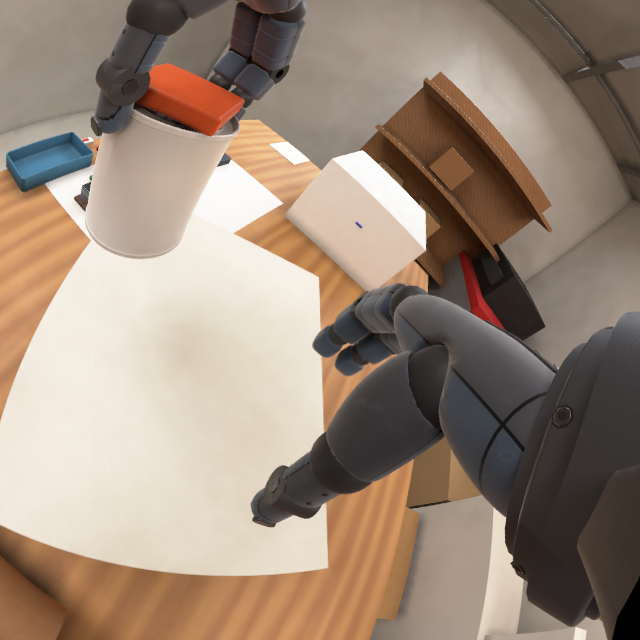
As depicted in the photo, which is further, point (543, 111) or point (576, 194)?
point (576, 194)

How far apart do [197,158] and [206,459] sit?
0.665 ft

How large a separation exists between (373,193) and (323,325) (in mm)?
364

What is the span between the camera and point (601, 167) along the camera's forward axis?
150.9 cm

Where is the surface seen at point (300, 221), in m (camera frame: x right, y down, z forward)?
(-0.055, -0.276, 0.792)

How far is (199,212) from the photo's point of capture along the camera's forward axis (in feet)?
1.93

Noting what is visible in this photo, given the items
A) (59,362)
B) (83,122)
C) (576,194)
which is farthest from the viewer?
(576,194)

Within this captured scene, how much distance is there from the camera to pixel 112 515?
0.13 m

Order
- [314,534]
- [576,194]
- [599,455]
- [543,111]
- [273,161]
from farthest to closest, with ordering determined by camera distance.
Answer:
[576,194] > [543,111] > [273,161] > [314,534] > [599,455]

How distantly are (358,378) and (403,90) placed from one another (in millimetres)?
2460

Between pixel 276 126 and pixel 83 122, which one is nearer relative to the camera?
pixel 83 122

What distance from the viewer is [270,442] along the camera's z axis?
0.789 feet

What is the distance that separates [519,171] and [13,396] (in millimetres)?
2537

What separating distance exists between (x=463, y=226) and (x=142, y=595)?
2.52 meters

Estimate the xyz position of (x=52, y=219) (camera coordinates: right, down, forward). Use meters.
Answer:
(-0.470, -0.176, 0.343)

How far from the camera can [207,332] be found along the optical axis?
258 mm

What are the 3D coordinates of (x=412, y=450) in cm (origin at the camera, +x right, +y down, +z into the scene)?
(2.4, 3.4, 6.9)

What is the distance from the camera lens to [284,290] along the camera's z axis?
14.01 inches

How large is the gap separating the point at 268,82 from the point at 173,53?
2922mm

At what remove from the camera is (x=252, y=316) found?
30.3cm

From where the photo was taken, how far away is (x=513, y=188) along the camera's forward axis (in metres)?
1.70

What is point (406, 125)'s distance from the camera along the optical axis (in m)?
1.74
